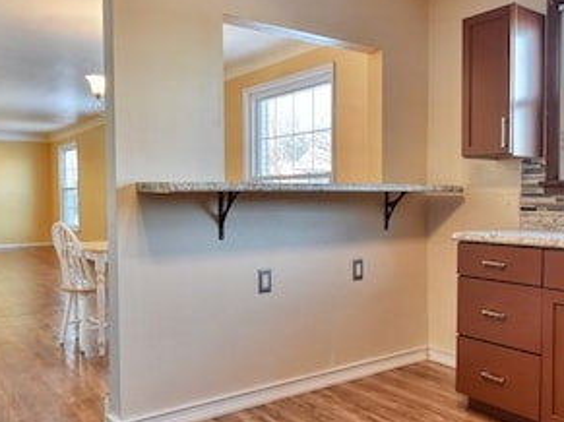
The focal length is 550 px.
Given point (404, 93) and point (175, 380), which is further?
point (404, 93)

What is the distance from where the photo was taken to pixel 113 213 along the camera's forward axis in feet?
7.93

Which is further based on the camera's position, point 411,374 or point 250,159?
point 250,159

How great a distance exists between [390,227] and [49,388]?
2.12 metres

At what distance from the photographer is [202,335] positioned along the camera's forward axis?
264cm

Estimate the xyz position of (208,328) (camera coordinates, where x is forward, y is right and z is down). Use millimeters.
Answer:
(2663, -343, 560)

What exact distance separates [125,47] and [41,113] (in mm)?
6666

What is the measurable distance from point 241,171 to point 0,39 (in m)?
2.20

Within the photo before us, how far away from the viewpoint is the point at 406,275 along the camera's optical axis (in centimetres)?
343

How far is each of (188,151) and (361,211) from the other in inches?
43.9

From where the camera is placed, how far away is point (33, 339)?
4.14 m

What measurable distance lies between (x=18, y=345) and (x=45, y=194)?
28.2 ft

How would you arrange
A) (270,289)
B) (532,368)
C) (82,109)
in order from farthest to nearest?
(82,109) → (270,289) → (532,368)

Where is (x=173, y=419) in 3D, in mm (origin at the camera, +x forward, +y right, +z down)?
(2545, -485, 947)

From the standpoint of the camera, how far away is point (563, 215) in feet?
9.05

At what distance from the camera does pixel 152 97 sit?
8.13 feet

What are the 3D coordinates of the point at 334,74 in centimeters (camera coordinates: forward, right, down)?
(418, 41, -103)

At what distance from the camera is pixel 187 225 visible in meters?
2.58

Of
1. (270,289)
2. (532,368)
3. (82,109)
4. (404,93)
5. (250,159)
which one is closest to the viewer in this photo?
(532,368)

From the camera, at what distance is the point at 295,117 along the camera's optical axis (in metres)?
4.67

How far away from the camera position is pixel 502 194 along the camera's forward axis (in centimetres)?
306

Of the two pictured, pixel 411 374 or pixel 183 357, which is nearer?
pixel 183 357

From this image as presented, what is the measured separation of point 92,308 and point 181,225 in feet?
9.43
